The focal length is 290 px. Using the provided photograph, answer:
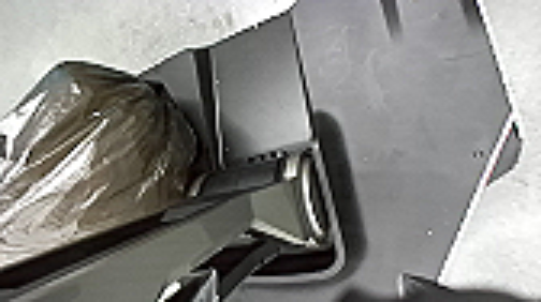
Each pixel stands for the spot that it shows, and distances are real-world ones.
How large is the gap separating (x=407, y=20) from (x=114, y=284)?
1.359 feet

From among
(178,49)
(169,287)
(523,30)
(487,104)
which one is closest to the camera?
(169,287)

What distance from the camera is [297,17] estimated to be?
44.5 centimetres

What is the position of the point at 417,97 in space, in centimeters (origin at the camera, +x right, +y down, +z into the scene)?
(18.4, -6.6, 36.4)

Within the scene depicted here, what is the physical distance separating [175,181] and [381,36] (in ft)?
1.11

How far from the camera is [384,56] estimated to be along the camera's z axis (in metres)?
0.38

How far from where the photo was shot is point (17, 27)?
112.9 cm

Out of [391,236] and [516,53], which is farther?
[516,53]

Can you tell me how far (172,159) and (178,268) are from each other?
0.22 m

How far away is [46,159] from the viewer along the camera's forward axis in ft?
1.10

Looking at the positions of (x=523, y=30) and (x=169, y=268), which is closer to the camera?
(x=169, y=268)

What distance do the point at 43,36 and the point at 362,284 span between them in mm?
1329

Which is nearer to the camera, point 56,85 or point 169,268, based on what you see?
point 169,268

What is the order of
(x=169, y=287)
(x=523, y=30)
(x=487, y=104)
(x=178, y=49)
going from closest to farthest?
(x=169, y=287)
(x=487, y=104)
(x=523, y=30)
(x=178, y=49)

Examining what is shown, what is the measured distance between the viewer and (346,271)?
38.9cm

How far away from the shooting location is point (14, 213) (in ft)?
1.11

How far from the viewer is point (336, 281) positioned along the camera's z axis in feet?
1.29

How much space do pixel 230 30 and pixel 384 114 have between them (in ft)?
1.83

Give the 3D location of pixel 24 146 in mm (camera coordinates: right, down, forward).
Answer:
(-286, -5, 338)

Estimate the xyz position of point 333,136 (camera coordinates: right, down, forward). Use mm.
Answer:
(87, -20, 401)

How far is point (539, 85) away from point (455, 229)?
42.1 cm

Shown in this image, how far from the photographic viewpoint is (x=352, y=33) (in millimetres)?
402

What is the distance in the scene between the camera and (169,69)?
55.7 cm
